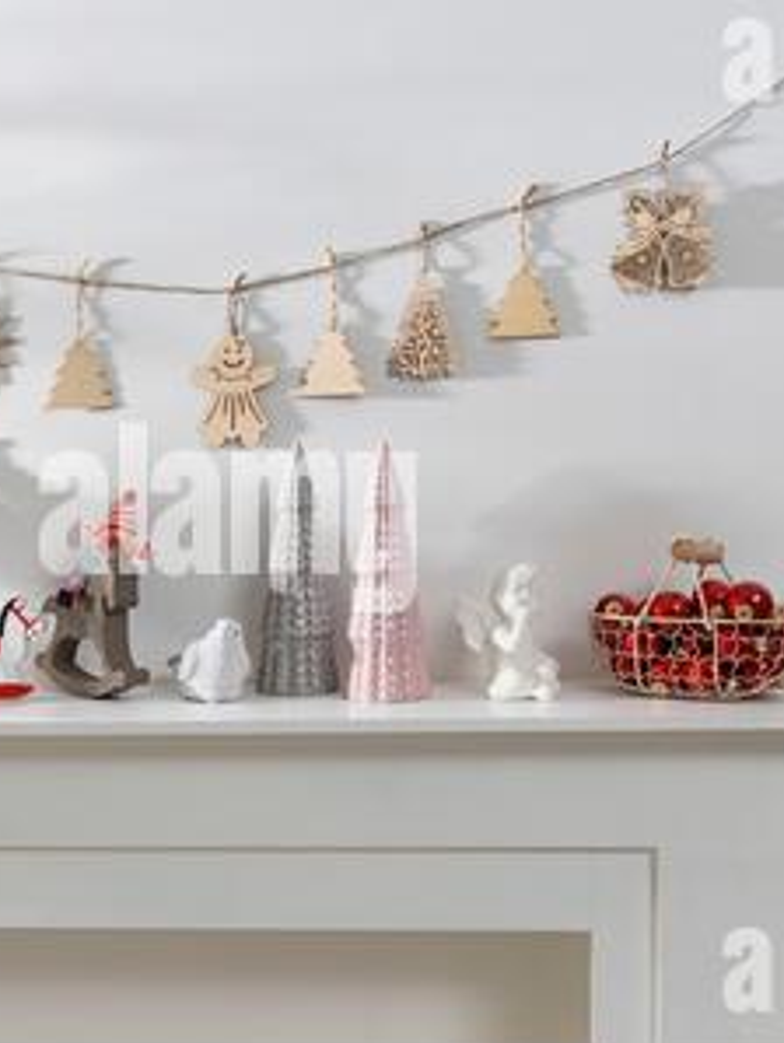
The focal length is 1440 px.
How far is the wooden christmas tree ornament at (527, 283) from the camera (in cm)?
153.3
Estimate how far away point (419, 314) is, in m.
1.537
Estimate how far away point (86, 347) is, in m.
1.555
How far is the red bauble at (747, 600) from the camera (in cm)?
138.4
